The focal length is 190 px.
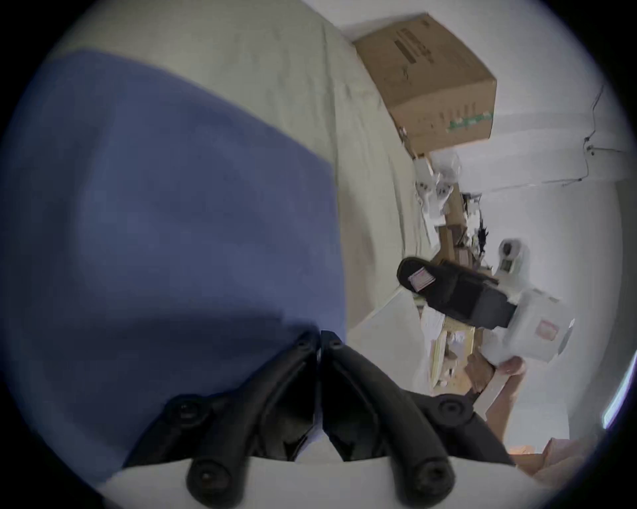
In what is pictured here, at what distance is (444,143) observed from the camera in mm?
761

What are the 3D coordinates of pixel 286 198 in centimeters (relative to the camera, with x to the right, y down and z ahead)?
(-2.4, -4.2, 13.4)

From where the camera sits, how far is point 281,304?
11.8cm

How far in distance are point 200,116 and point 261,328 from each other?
0.143 m

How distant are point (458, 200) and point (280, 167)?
6.093 ft

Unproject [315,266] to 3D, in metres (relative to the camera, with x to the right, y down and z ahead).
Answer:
(-0.002, 0.009, 0.148)

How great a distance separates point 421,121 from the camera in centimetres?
61.3

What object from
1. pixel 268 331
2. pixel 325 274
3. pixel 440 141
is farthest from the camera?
pixel 440 141

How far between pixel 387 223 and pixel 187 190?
10.75 inches

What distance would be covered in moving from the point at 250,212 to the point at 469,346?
2.155 m

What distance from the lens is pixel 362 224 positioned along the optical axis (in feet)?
0.724

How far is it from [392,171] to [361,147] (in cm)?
14.4

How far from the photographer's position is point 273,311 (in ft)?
0.371

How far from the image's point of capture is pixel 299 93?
0.162 meters

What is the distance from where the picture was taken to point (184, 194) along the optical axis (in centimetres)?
8.0

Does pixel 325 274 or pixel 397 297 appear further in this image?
pixel 397 297

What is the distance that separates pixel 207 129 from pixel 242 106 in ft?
0.143

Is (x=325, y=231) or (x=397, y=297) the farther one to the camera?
(x=397, y=297)

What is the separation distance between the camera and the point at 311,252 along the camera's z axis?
0.146m

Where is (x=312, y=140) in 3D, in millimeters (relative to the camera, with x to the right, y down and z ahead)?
(-7, -116, 167)

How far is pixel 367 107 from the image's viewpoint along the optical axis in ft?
1.123

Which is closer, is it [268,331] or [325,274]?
[268,331]

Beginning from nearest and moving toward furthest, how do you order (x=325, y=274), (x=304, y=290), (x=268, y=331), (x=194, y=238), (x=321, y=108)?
(x=194, y=238) < (x=268, y=331) < (x=304, y=290) < (x=325, y=274) < (x=321, y=108)
